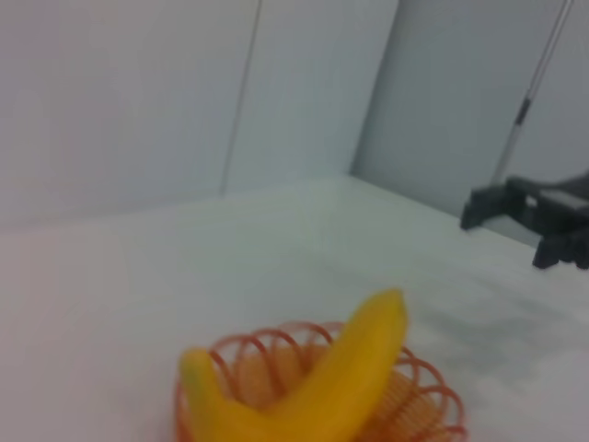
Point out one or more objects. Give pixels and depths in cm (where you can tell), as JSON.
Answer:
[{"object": "basket", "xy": [419, 397], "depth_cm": 35.1}, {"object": "banana", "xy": [314, 397]}]

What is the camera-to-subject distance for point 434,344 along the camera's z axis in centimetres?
49.3

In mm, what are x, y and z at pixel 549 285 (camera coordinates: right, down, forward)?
(327, 78, 708)

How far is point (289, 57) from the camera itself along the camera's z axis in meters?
0.742

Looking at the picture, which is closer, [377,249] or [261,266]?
[261,266]

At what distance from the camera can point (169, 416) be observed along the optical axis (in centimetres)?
33.5

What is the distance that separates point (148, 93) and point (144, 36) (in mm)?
57

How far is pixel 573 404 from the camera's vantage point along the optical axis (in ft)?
1.474

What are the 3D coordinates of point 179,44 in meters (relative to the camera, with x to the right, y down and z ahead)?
(-0.111, -0.183, 0.575)

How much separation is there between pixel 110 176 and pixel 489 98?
626 mm

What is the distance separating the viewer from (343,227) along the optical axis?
0.744 metres

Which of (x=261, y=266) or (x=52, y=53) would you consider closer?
(x=52, y=53)

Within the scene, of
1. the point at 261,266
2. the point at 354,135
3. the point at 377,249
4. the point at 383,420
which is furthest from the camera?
the point at 354,135

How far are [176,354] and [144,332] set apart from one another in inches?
1.30

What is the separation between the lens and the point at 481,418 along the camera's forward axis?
0.403 m

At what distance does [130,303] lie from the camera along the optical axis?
17.48 inches

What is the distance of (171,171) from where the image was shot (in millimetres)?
643

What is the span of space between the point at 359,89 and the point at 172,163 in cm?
42.2
